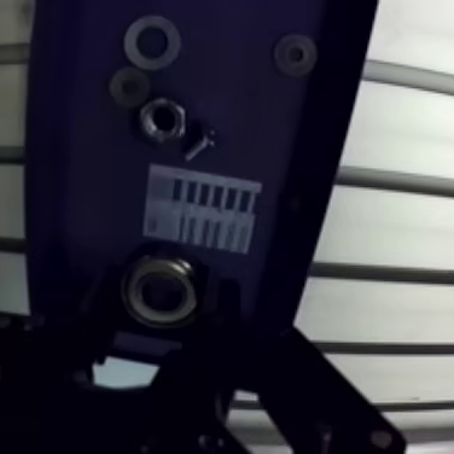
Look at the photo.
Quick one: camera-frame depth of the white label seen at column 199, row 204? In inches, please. Somewhere near 8.2 inches.
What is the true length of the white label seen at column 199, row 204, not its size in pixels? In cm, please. I'd guess 4.9 centimetres.
